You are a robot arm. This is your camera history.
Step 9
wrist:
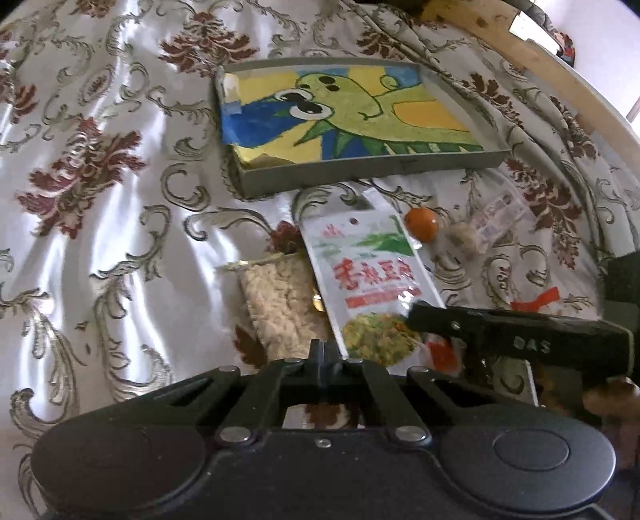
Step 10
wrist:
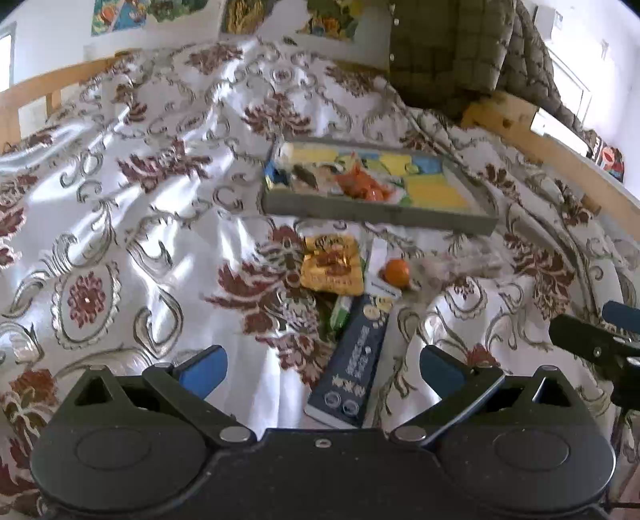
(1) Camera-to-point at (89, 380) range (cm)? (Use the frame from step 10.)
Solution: 6.7
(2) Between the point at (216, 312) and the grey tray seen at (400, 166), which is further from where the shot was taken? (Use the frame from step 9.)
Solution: grey tray seen at (400, 166)
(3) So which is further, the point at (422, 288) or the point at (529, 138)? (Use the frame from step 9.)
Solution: point at (529, 138)
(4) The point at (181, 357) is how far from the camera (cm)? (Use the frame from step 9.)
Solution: 16.6
